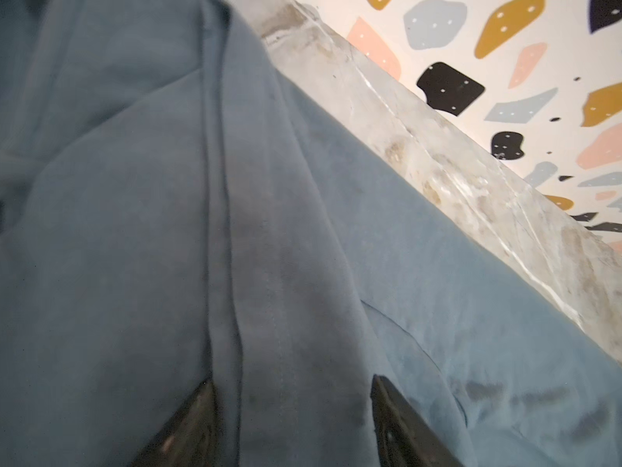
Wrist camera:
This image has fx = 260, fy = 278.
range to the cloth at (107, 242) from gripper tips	8.1 cm
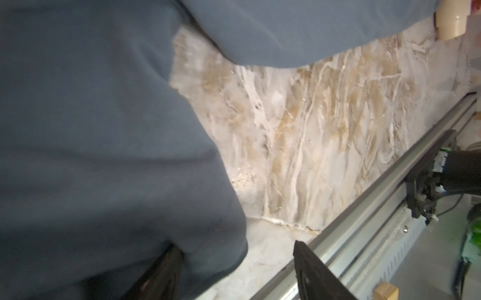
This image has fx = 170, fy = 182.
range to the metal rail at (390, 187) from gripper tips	24.3 cm
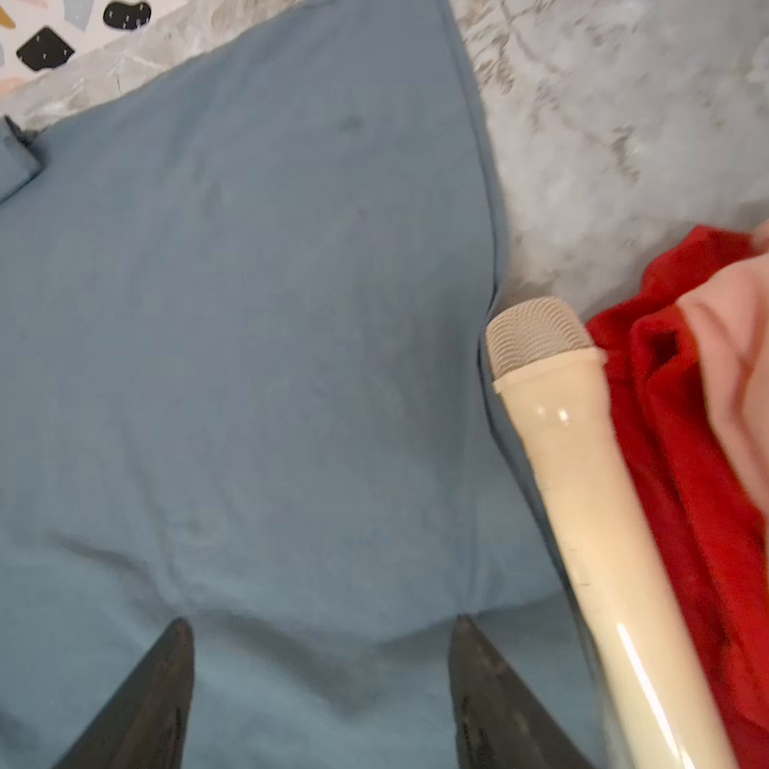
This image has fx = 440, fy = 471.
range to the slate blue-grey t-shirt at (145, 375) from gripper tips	25.4 cm
